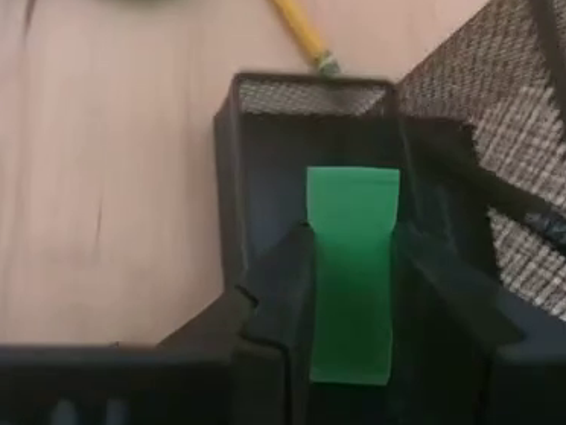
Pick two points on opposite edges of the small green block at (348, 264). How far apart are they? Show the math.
Real size ≈ 4.5 cm
Endpoints: (343, 383), (353, 167)
Apparent size = sqrt((353 - 343)^2 + (383 - 167)^2) = 216 px
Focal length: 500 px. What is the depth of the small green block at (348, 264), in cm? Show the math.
Depth = focal length * real size / apparent size = 500 * 4.5 / 216 = 10.4 cm
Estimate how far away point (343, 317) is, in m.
0.10
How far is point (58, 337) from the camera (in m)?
0.14
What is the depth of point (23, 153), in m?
0.15
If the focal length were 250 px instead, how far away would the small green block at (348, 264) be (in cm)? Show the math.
Depth = focal length * real size / apparent size = 250 * 4.5 / 216 = 5.2 cm
